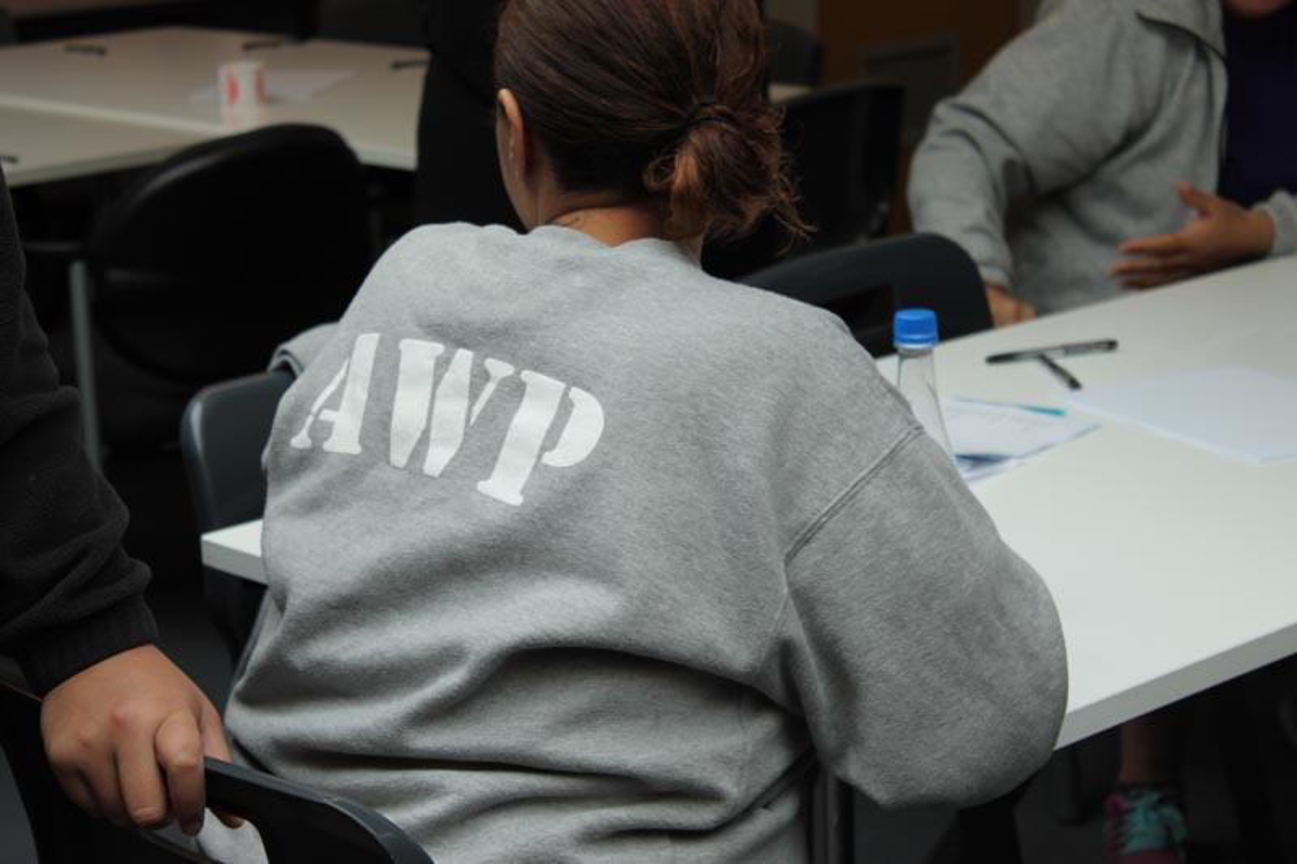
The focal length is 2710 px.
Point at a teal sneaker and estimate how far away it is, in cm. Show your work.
Location: (1145, 825)
Edge pixels: (1104, 808), (1184, 843)
Span in the image = sqrt((1184 - 1104)^2 + (843 - 808)^2) = 87 px
Physical span: about 10.0 cm
Depth = focal length * physical span / span in the image = 2710 * 10.0 / 87 = 311.5 cm
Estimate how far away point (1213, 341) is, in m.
3.022
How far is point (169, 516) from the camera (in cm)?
449.9
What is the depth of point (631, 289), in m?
2.083
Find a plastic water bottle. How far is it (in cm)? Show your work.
Location: (920, 370)
Edge pixels: (907, 310), (945, 454)
Span in the image = sqrt((945 - 907)^2 + (454 - 310)^2) = 149 px
Physical span: about 13.6 cm
Depth = focal length * physical span / span in the image = 2710 * 13.6 / 149 = 247.4 cm
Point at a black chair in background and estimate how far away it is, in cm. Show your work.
Location: (209, 274)
Edge pixels: (83, 391), (346, 148)
Span in the image = sqrt((346 - 83)^2 + (391 - 148)^2) = 358 px
Physical span: about 51.9 cm
Depth = focal length * physical span / span in the image = 2710 * 51.9 / 358 = 392.9 cm
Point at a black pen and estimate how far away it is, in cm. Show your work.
Location: (1056, 350)
Edge pixels: (986, 359), (1116, 344)
Span in the image = sqrt((1116 - 986)^2 + (359 - 344)^2) = 131 px
Physical span: about 14.3 cm
Depth = focal length * physical span / span in the image = 2710 * 14.3 / 131 = 295.8 cm
